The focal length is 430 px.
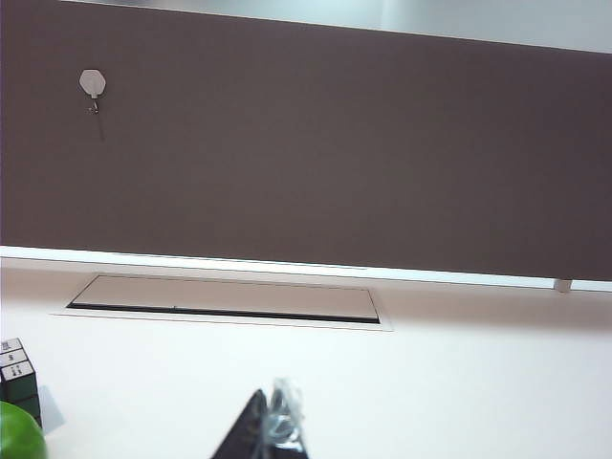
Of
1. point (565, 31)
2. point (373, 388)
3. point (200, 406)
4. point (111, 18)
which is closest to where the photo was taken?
point (200, 406)

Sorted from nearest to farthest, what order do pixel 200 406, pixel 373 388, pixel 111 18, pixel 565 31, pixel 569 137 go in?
pixel 200 406
pixel 373 388
pixel 111 18
pixel 569 137
pixel 565 31

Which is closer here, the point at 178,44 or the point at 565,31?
the point at 178,44

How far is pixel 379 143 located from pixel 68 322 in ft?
1.410

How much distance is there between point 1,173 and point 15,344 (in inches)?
13.30

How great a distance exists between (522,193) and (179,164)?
0.477 m

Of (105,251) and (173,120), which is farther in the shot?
(105,251)

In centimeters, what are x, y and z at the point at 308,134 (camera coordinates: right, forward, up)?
(-0.4, 57.5, 12.4)

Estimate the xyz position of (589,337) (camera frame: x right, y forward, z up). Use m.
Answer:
(0.345, 0.542, -0.135)

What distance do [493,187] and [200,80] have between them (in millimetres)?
420

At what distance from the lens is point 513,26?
31.32 inches

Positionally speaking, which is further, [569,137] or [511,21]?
[511,21]

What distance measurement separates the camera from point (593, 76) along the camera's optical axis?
0.567 meters

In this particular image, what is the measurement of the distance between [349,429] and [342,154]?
349 millimetres

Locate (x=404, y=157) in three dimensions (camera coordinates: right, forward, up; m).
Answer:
(0.127, 0.591, 0.096)

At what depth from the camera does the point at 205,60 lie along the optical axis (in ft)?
1.770

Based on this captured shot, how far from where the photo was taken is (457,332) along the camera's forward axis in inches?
20.79

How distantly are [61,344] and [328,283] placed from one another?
33.6cm

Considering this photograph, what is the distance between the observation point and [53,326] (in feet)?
1.535

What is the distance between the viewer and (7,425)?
0.246 metres

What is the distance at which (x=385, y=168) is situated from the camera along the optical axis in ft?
1.953

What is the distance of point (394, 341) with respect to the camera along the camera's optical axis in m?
0.494

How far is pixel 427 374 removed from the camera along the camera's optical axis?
0.441 m
